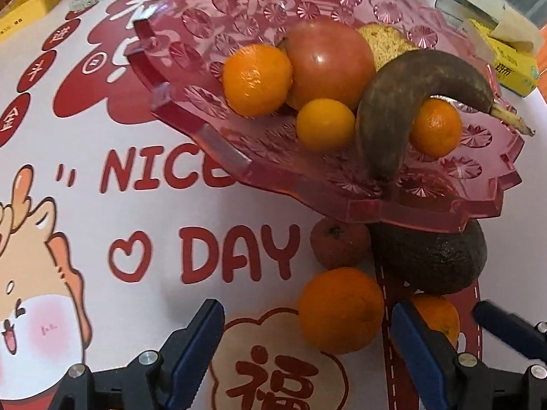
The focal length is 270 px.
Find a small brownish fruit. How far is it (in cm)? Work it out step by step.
Location: (339, 243)
Edge pixels: (309, 240), (369, 251)
Apparent size = sqrt((369 - 309)^2 + (251 - 240)^2) = 61 px
Physical size ≈ 3.2 cm
Depth = focal length * physical size / apparent size = 270 * 3.2 / 61 = 14.2 cm
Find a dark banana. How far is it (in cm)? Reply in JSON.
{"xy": [399, 110], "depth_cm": 12.1}
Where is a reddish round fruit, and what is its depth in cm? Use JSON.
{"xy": [329, 62], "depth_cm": 13.0}
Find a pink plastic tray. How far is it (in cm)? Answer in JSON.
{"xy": [183, 49], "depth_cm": 12.2}
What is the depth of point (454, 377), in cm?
6.5
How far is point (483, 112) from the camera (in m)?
0.154
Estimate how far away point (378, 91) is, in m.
0.122
